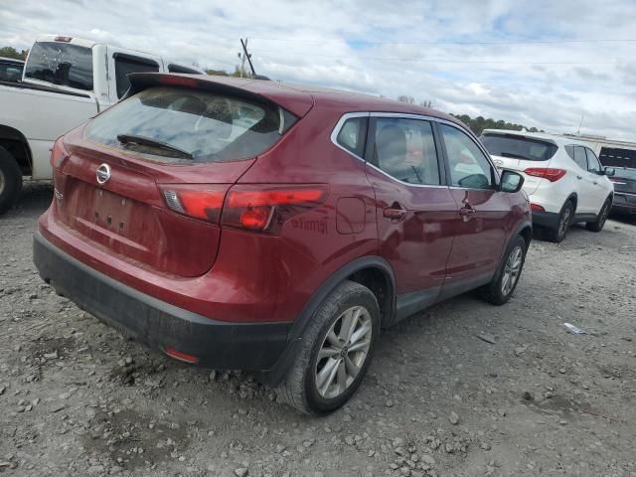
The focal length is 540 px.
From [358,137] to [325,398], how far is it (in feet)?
4.71

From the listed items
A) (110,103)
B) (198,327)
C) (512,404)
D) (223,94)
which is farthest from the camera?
(110,103)

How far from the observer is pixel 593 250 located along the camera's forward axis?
9.06 meters

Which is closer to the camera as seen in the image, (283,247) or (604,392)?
(283,247)

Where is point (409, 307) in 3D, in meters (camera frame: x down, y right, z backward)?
(0.46, 0.61, -3.54)

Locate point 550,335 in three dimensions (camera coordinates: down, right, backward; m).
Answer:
(0.86, 2.05, -4.73)

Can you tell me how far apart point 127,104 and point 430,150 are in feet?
6.45

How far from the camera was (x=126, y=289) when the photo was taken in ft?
8.17

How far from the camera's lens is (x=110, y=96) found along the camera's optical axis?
6754 millimetres

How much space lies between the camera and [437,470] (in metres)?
2.69

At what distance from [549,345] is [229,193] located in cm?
338

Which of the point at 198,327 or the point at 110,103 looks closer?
the point at 198,327

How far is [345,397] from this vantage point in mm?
3062

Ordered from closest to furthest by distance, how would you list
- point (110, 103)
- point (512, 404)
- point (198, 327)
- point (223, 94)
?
1. point (198, 327)
2. point (223, 94)
3. point (512, 404)
4. point (110, 103)

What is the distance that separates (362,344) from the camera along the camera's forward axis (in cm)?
308

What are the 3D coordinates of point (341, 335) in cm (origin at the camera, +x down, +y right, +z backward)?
(53, 13, -291)

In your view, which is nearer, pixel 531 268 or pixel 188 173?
pixel 188 173

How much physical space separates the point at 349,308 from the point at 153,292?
3.31 feet

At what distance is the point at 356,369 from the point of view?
3096mm

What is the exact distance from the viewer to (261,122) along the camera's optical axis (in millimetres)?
2578

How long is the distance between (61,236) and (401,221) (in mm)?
1890

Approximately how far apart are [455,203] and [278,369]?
1.87 meters

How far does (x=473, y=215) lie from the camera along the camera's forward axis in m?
4.04
